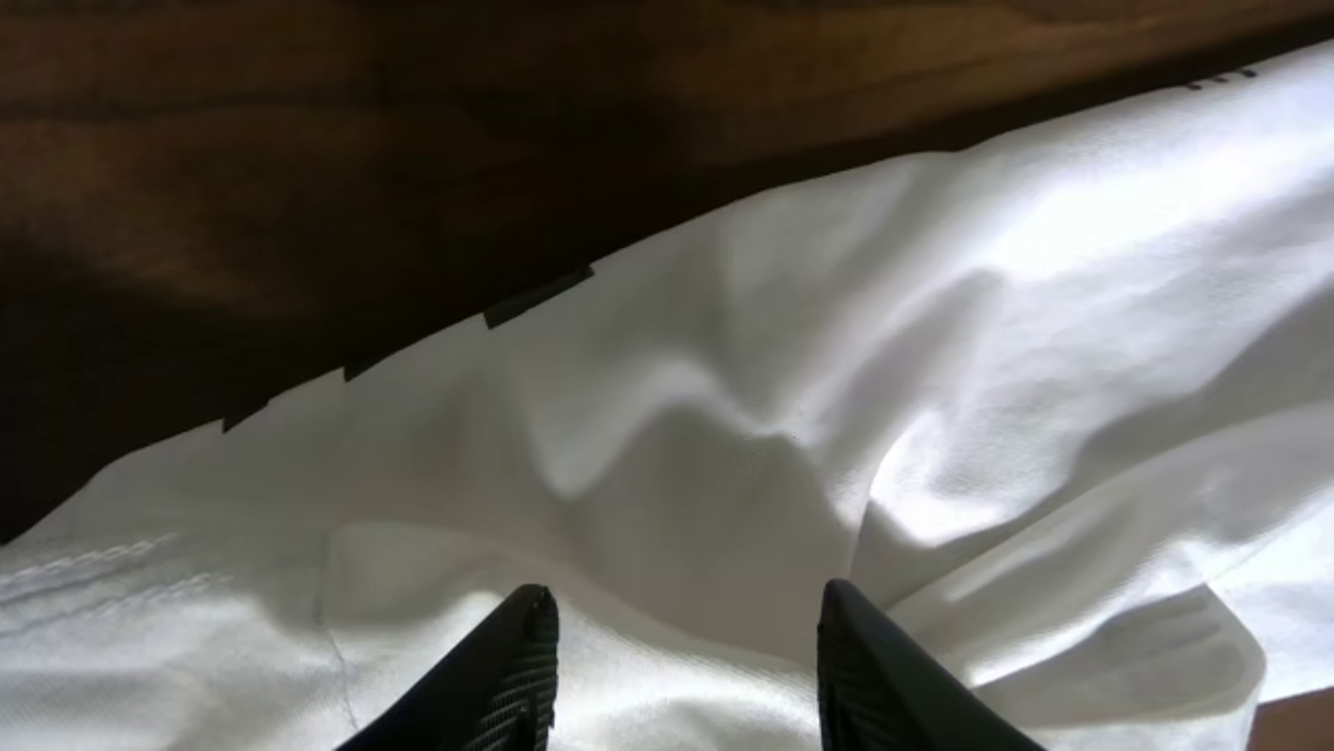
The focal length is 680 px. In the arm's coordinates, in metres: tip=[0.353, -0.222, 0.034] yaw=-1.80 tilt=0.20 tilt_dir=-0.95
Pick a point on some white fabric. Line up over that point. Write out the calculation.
White fabric: at (947, 382)
Going straight down, the gripper lands at: (642, 491)
Offset right in the picture ≈ 0.059 m
Offset up in the picture ≈ 0.021 m
Picture right, in the arm's axes = (cos(yaw), sin(yaw)) = (cos(-1.80), sin(-1.80)) = (-0.227, -0.974)
Picture up, in the arm's axes = (-sin(yaw), cos(yaw)) = (0.974, -0.227)
Move = offset right × picture right + offset up × picture up = 0.059 × (-0.227, -0.974) + 0.021 × (0.974, -0.227) = (0.007, -0.062) m
Target = tip + move = (0.353, -0.222) + (0.007, -0.062) = (0.360, -0.284) m
Distance to move = √(0.007² + (-0.062)²) = 0.062 m
Already lined up (within 0.02 m)? 0.062 ≥ 0.02, so no
